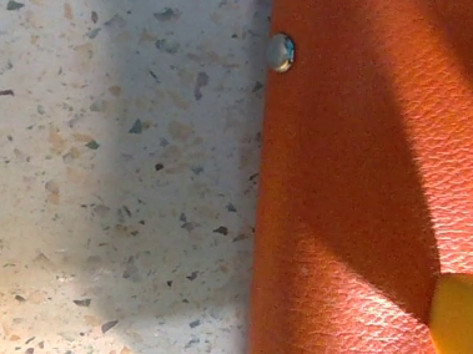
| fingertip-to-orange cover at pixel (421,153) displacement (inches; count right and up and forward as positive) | 1.5, 1.2, 0.1 |
